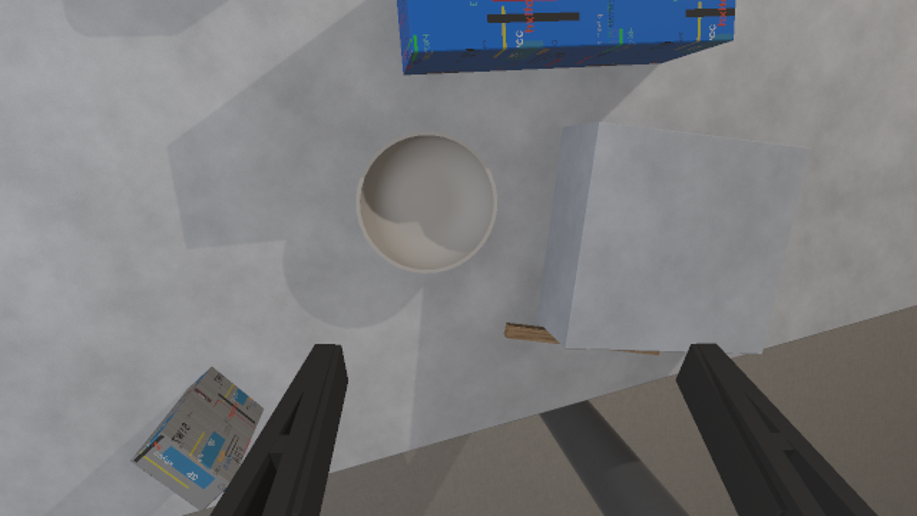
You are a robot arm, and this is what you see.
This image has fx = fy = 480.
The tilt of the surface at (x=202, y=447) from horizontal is 90°.
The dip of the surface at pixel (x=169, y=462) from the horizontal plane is 0°.
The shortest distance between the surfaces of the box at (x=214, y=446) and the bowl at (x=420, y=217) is 166 millimetres.
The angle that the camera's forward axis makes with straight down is 16°.
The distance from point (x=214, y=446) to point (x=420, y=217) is 222 millimetres.
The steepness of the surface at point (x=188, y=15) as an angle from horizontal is 0°.
